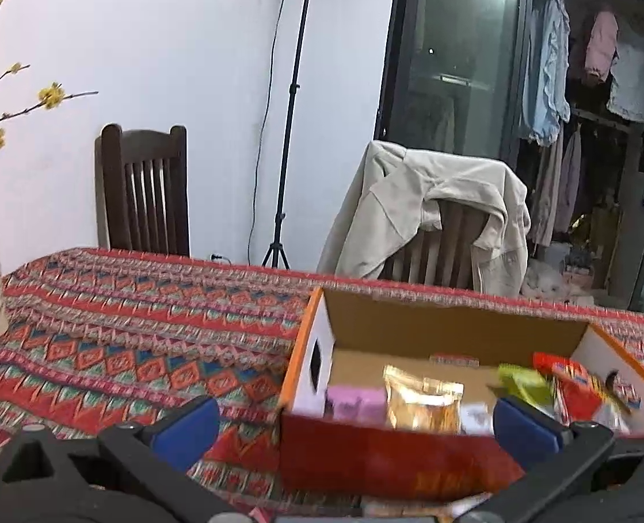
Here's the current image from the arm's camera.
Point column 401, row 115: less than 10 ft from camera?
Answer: yes
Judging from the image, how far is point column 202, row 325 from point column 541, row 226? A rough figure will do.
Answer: approximately 10 ft
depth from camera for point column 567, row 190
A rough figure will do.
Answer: approximately 10 ft
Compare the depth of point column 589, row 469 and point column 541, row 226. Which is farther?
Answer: point column 541, row 226
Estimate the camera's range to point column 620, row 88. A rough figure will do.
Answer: approximately 8 ft
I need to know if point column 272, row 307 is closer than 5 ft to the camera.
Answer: yes
